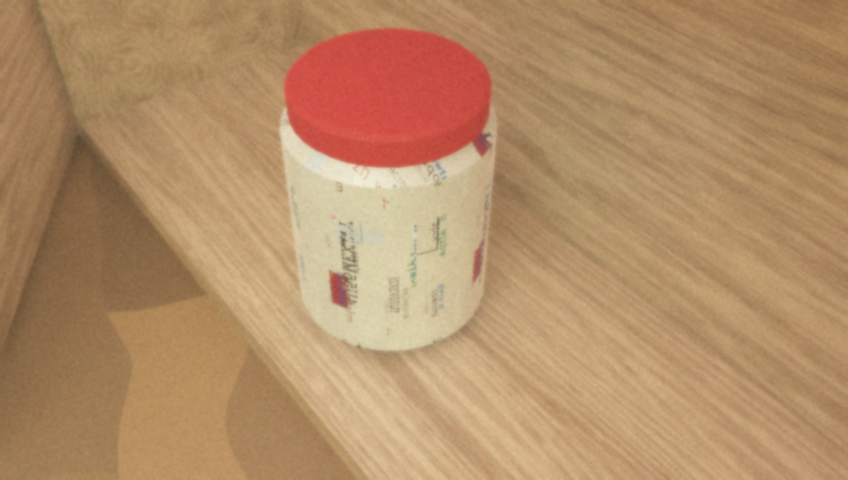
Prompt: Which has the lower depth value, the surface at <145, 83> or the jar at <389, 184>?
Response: jar at <389, 184>

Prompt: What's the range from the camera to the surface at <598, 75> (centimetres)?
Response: 35.5

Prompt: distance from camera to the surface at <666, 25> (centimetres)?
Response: 31.5

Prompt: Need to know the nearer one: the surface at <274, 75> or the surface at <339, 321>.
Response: surface at <339, 321>

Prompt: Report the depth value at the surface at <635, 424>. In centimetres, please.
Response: 34.2

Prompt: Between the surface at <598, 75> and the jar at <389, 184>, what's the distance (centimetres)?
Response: 11.5

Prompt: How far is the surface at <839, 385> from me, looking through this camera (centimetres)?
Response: 32.1

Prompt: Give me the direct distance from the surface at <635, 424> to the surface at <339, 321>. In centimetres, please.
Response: 13.2

